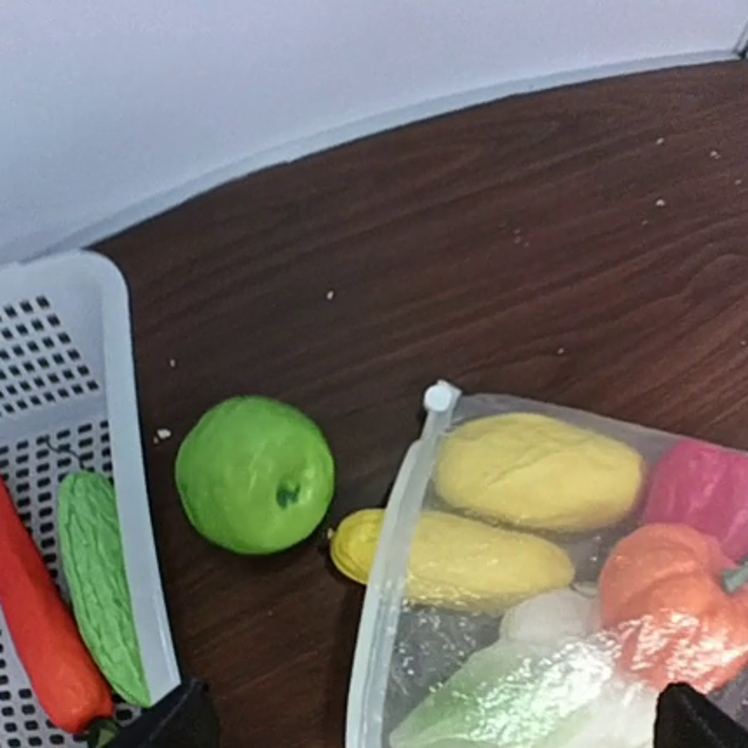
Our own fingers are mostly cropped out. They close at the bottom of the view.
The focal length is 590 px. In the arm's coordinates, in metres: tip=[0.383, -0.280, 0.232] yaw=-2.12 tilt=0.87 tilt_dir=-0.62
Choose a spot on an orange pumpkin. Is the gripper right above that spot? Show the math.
Orange pumpkin: pixel (677, 600)
Where the gripper would land: (408, 696)
Error right in the picture ≈ 0.103 m
Error up in the picture ≈ 0.033 m
Picture right, in the arm's axes = (cos(yaw), sin(yaw)) = (cos(-2.12), sin(-2.12)) = (-0.522, -0.853)
Picture up, in the arm's axes = (-sin(yaw), cos(yaw)) = (0.853, -0.522)
Move = error right × picture right + error up × picture up = 0.103 × (-0.522, -0.853) + 0.033 × (0.853, -0.522) = (-0.026, -0.105) m
Target = tip + move = (0.383, -0.280) + (-0.026, -0.105) = (0.357, -0.385) m
Length of the move = √((-0.026)² + (-0.105)²) = 0.108 m
Lined up (within 0.02 m)? 0.108 ≥ 0.02, so no
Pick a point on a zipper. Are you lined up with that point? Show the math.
Zipper: pixel (375, 652)
Where the gripper would land: (408, 696)
Error right in the picture ≈ -0.014 m
Error up in the picture ≈ 0.017 m
Picture right, in the arm's axes = (cos(yaw), sin(yaw)) = (cos(-2.12), sin(-2.12)) = (-0.522, -0.853)
Picture up, in the arm's axes = (-sin(yaw), cos(yaw)) = (0.853, -0.522)
Move = error right × picture right + error up × picture up = -0.014 × (-0.522, -0.853) + 0.017 × (0.853, -0.522) = (0.022, 0.003) m
Target = tip + move = (0.383, -0.280) + (0.022, 0.003) = (0.405, -0.277) m
Length of the move = √(0.022² + 0.003²) = 0.022 m
Lined up (within 0.02 m)? 0.022 ≥ 0.02, so no
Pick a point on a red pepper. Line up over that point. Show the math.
Red pepper: pixel (708, 490)
Where the gripper would land: (408, 696)
Error right in the picture ≈ 0.150 m
Error up in the picture ≈ 0.093 m
Picture right, in the arm's axes = (cos(yaw), sin(yaw)) = (cos(-2.12), sin(-2.12)) = (-0.522, -0.853)
Picture up, in the arm's axes = (-sin(yaw), cos(yaw)) = (0.853, -0.522)
Move = error right × picture right + error up × picture up = 0.150 × (-0.522, -0.853) + 0.093 × (0.853, -0.522) = (0.001, -0.176) m
Target = tip + move = (0.383, -0.280) + (0.001, -0.176) = (0.384, -0.456) m
Length of the move = √(0.001² + (-0.176)²) = 0.176 m
Lined up to begin with (within 0.02 m)? 0.176 ≥ 0.02, so no
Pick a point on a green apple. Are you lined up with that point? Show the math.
Green apple: pixel (255, 475)
Where the gripper would land: (408, 696)
Error right in the picture ≈ -0.071 m
Error up in the picture ≈ 0.094 m
Picture right, in the arm's axes = (cos(yaw), sin(yaw)) = (cos(-2.12), sin(-2.12)) = (-0.522, -0.853)
Picture up, in the arm's axes = (-sin(yaw), cos(yaw)) = (0.853, -0.522)
Move = error right × picture right + error up × picture up = -0.071 × (-0.522, -0.853) + 0.094 × (0.853, -0.522) = (0.117, 0.011) m
Target = tip + move = (0.383, -0.280) + (0.117, 0.011) = (0.500, -0.269) m
Length of the move = √(0.117² + 0.011²) = 0.118 m
Lined up (within 0.02 m)? 0.118 ≥ 0.02, so no
